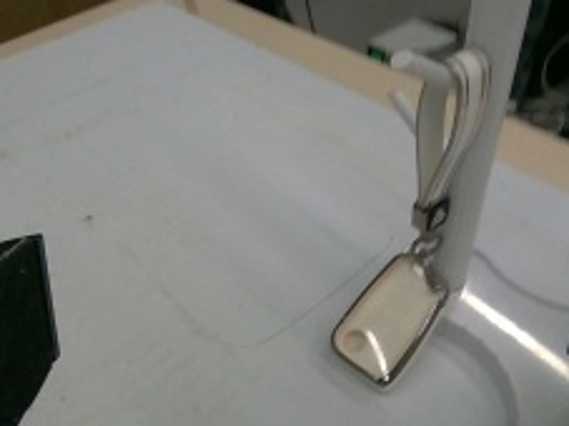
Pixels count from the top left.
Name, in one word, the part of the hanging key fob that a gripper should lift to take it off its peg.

Strap

Let me know the depth of the point at 297,357. [millimetres] No need to be exact.

289 mm.

Where along the depth axis is the white post @ 492,111, counting from the camera? [millimetres] No need to be exact.

226 mm.

Depth estimate for the point at 454,306, please. [millimetres] No need to be exact.

294 mm.

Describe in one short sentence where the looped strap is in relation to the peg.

The looped strap is hanging on the peg.

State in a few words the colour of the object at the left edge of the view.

Very dark, nearly black

